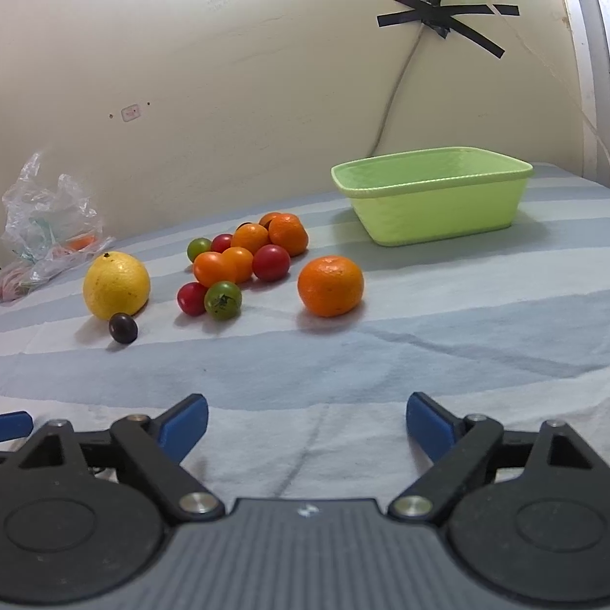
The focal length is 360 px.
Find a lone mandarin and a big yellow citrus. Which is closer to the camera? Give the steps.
Lone mandarin: at (330, 285), depth ≈ 21.1 cm
Big yellow citrus: at (116, 284), depth ≈ 27.3 cm
Depths: 21.1 < 27.3
Closer: lone mandarin
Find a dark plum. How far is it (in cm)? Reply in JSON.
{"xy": [123, 328], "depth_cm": 25.3}
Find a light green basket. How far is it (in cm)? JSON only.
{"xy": [436, 200], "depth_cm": 24.9}
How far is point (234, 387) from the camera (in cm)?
19.2
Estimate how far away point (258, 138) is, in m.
0.499
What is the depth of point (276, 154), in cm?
51.3
